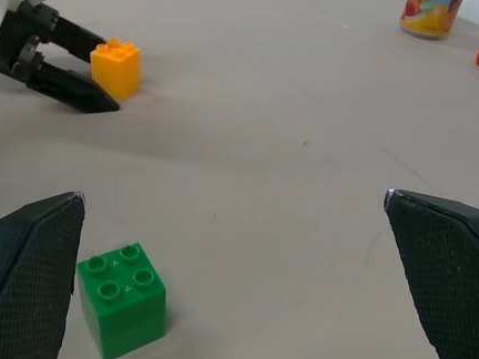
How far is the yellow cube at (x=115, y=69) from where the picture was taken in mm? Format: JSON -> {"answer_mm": 354}
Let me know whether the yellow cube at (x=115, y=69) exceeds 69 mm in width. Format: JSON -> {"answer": false}
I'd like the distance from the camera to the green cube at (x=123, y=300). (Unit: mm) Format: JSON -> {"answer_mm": 178}
